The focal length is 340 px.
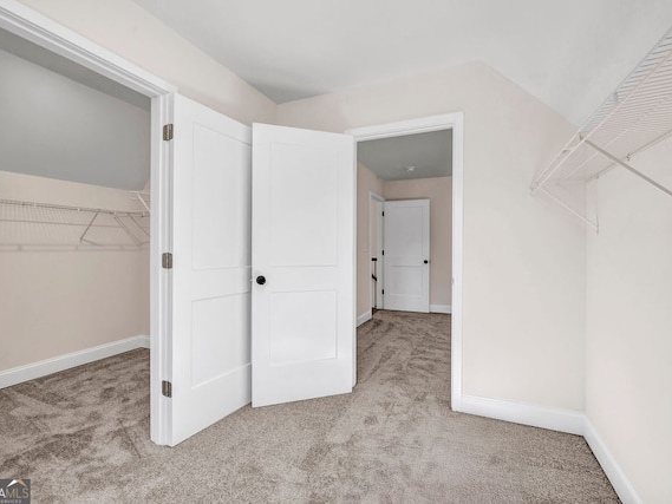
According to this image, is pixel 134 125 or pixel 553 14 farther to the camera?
pixel 134 125

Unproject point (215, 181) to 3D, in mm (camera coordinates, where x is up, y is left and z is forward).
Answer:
(444, 756, 2116)

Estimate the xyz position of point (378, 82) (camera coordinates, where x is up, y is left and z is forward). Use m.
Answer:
(1.27, -0.32, 2.53)

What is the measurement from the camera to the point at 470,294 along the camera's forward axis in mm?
2280

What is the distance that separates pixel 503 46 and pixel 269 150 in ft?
5.08

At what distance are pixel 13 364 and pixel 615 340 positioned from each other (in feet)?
13.3

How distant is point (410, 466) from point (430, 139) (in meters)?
3.22

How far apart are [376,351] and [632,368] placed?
2.43 meters

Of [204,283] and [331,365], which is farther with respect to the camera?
[331,365]

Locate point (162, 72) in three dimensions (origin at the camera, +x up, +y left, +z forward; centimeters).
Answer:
(103, 100, 193)

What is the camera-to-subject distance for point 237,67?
240 centimetres

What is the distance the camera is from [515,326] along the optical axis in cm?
218

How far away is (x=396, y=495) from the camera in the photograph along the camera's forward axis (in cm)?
151

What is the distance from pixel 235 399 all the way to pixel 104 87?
2.54 m

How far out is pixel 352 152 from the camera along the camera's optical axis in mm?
2546

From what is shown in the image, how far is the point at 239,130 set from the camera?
7.51 feet

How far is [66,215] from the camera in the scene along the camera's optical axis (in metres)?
3.03

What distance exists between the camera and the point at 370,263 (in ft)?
18.0

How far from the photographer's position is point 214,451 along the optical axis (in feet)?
5.96

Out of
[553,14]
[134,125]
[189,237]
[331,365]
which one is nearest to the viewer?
[553,14]

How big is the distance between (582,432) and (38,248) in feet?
13.8

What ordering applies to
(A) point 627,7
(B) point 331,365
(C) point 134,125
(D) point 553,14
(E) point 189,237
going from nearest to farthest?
(A) point 627,7, (D) point 553,14, (E) point 189,237, (B) point 331,365, (C) point 134,125
